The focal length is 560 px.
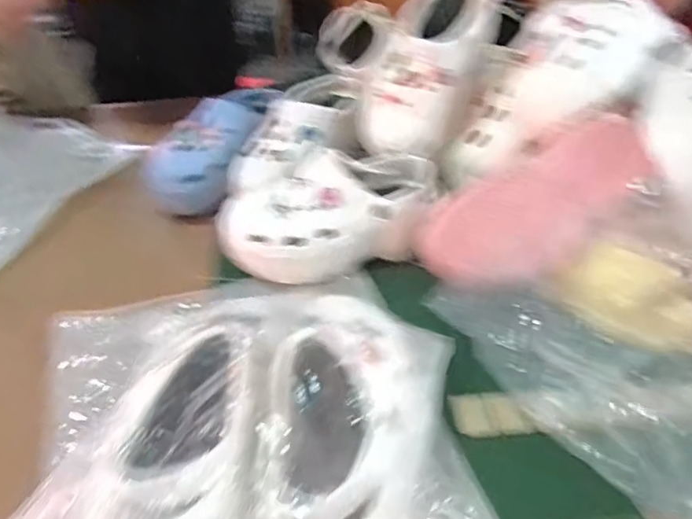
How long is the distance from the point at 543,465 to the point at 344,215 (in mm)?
463

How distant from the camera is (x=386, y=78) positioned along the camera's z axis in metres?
0.691

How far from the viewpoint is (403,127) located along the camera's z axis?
0.680m

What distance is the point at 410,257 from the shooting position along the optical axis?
24.78 inches

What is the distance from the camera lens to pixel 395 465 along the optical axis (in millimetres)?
365

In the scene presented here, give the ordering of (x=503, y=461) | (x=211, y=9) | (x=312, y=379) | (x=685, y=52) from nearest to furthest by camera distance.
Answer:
(x=312, y=379) → (x=503, y=461) → (x=685, y=52) → (x=211, y=9)

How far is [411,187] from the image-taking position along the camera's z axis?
0.630 metres

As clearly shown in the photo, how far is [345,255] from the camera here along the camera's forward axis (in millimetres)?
610

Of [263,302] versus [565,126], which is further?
[565,126]

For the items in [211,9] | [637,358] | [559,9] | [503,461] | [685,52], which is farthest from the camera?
[211,9]

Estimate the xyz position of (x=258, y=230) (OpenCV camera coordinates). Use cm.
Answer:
(-9.4, -3.2, 60.1)

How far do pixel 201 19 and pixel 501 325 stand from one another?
91.3 cm

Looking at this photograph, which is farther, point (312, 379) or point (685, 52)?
point (685, 52)

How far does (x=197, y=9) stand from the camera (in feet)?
3.577

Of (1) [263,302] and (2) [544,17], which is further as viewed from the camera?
(2) [544,17]

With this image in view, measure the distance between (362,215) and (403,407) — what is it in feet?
0.825

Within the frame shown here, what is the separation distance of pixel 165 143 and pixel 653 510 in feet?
2.175

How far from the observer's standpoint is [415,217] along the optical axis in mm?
614

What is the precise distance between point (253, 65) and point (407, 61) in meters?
2.294

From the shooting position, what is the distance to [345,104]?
74.7cm

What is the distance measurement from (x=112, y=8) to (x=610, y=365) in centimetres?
96.7

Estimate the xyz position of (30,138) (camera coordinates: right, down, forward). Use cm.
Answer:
(-54.7, -20.9, 96.3)

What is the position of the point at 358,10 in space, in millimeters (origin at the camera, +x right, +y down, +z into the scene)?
(19, -362, 814)
